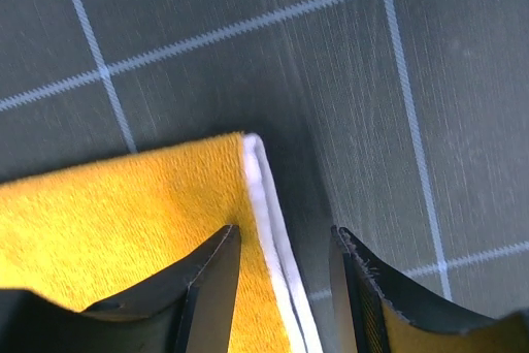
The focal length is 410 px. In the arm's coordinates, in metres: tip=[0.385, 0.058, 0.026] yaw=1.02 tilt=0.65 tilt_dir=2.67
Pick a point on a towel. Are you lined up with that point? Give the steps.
Towel: at (74, 234)
Where the gripper would land if it went straight down: (284, 232)
Offset right in the picture ≈ -0.082 m
Offset up in the picture ≈ -0.002 m
Picture right, in the arm's axes = (cos(yaw), sin(yaw)) = (cos(1.02), sin(1.02)) = (0.523, 0.852)
Picture up, in the arm's axes = (-sin(yaw), cos(yaw)) = (-0.852, 0.523)
Move = offset right × picture right + offset up × picture up = -0.082 × (0.523, 0.852) + (-0.002) × (-0.852, 0.523) = (-0.041, -0.071) m
Target = tip + move = (0.385, 0.058) + (-0.041, -0.071) = (0.344, -0.013) m
Distance to move = √((-0.041)² + (-0.071)²) = 0.082 m
Lined up (within 0.02 m)? 0.082 ≥ 0.02, so no
